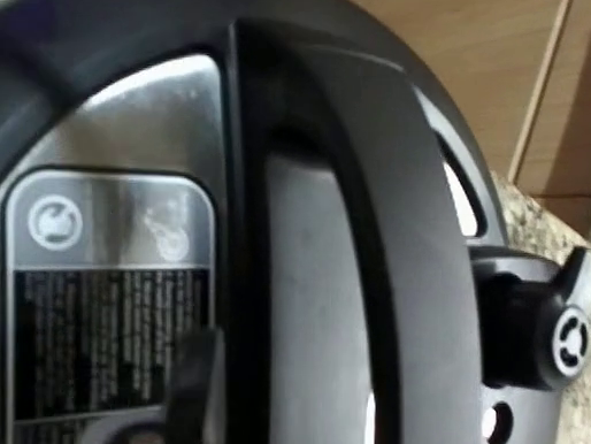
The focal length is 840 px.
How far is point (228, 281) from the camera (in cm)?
19.4
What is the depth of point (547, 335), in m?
0.223
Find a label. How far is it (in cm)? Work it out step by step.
Location: (107, 247)
Edge pixels: (109, 173), (109, 413)
Apparent size = 413 − 173 = 240 px
Physical size ≈ 5.1 cm
Distance from the camera = focal length × physical size ÷ apparent size = 840 × 5.1 ÷ 240 = 17.9 cm
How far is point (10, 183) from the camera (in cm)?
16.8
